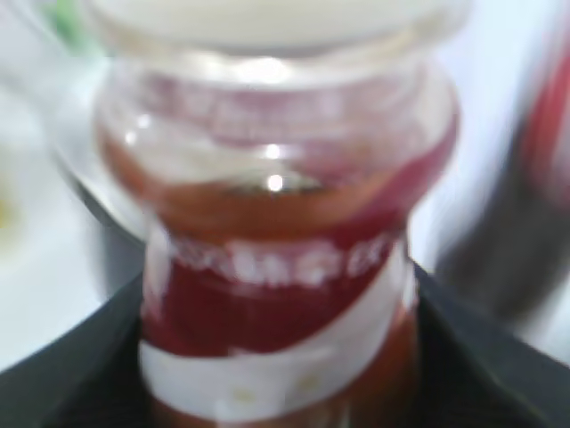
- Less than 0.15 meters between the lens and the spot at (454, 407)?
(a) No (b) Yes
- (b) Yes
- Determine whether the spot at (115, 332) is positioned farther from the camera than the spot at (530, 406).
(a) Yes (b) No
- (a) Yes
- I'm wondering how far the spot at (76, 385) is from the spot at (454, 407).
(a) 0.07 meters (b) 0.04 meters
- (a) 0.07 meters
- depth of the spot at (85, 391)
(a) 0.03 meters (b) 0.07 meters (c) 0.05 meters
- (b) 0.07 meters
- What's the depth of the spot at (541, 403) in this frame?
(a) 0.22 meters (b) 0.06 meters (c) 0.12 meters (d) 0.03 meters
- (b) 0.06 meters
- I want to know how far the spot at (541, 403) is from the spot at (77, 367).
(a) 0.07 meters (b) 0.02 meters (c) 0.04 meters (d) 0.13 meters
- (a) 0.07 meters
